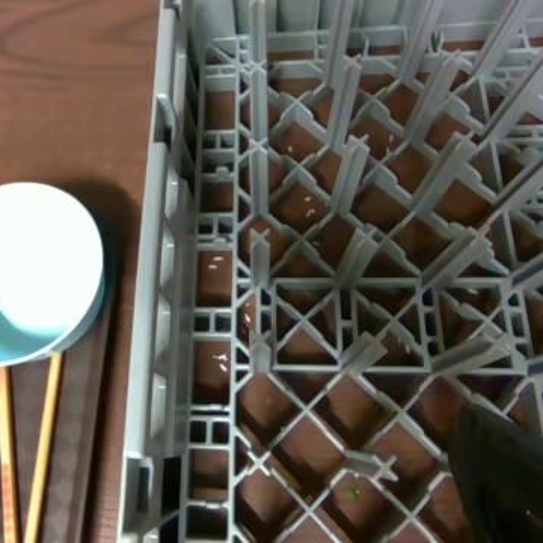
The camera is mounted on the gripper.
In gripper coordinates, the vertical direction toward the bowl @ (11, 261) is down.
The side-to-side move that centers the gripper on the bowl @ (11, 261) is 14cm left.
